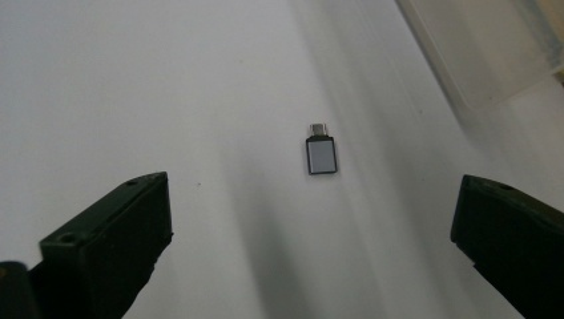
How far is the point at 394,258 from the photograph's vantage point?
0.142m

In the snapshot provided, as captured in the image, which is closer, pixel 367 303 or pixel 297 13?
pixel 367 303

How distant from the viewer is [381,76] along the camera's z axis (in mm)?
164

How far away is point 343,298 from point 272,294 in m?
0.035

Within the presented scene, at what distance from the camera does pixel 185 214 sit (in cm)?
14.7

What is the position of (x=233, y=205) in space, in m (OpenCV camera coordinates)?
(-0.025, 0.024, 0.148)

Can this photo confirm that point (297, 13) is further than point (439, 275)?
Yes

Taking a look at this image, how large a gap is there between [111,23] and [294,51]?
0.111 metres

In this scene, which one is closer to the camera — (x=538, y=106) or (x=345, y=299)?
(x=345, y=299)

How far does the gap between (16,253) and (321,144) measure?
16.2 centimetres

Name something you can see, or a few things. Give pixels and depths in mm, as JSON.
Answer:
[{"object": "tiny grey adapter", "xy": [321, 156], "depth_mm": 149}]

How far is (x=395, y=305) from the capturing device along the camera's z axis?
13.7 centimetres

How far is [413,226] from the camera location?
14.6 centimetres

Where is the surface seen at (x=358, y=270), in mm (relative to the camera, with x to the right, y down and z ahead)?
(38, 54, 141)

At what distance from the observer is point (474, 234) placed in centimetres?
8.1

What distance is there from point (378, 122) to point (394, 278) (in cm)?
8.0

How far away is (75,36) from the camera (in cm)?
17.0

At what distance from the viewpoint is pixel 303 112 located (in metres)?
0.159
